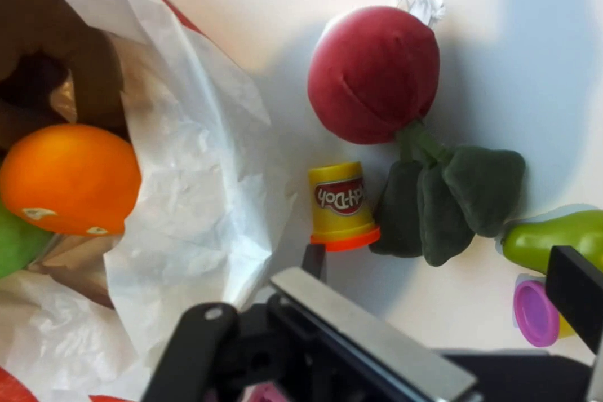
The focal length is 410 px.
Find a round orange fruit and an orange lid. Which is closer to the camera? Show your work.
Round orange fruit: at (70, 176), depth ≈ 23.0 cm
Orange lid: at (346, 242), depth ≈ 27.5 cm
Depths: 23.0 < 27.5
Closer to the camera: round orange fruit
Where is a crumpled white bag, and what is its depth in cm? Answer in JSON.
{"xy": [192, 188], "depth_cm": 24.4}
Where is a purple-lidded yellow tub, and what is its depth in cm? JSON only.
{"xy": [536, 313], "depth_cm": 33.0}
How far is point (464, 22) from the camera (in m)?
0.285
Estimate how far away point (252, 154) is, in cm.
23.8
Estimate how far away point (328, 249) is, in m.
0.278
